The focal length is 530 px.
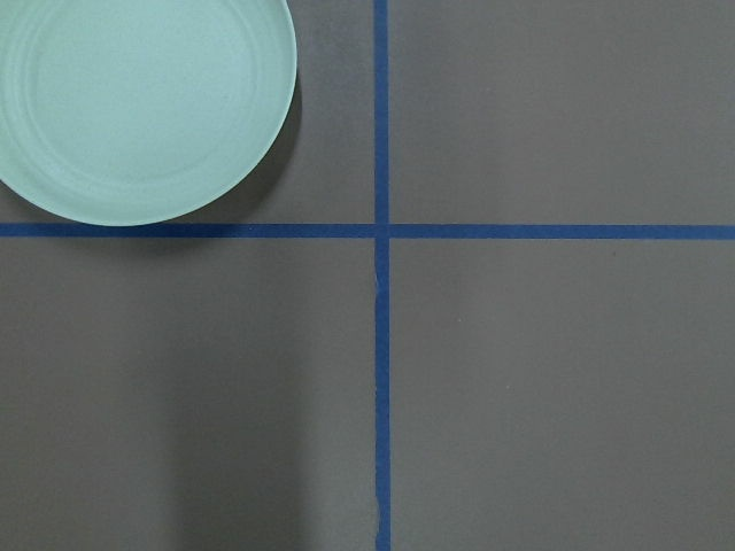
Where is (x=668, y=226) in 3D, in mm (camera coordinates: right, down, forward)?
(220, -34, 387)

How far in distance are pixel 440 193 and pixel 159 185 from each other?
0.20 m

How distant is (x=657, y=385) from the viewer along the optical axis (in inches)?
14.96

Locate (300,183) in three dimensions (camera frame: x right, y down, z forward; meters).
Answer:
(-0.048, -0.065, 0.378)

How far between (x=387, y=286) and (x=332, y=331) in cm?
5.0

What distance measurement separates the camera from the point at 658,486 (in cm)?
37.6

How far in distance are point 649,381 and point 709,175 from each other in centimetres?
15.9

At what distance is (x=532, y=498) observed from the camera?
1.222 feet

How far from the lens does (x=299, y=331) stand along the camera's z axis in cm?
37.4

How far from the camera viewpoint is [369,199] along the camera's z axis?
0.38 m

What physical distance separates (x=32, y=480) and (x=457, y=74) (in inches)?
16.30

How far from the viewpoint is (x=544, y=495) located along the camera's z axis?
0.37 metres

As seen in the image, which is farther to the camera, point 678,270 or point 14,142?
point 678,270

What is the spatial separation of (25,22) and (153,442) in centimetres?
30.3

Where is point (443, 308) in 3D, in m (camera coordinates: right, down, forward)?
(0.054, 0.025, 0.378)

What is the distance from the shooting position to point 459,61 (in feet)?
1.28

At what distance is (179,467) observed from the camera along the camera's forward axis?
0.37m

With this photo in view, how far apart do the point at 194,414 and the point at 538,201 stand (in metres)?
0.29

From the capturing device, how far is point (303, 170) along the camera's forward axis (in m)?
0.38
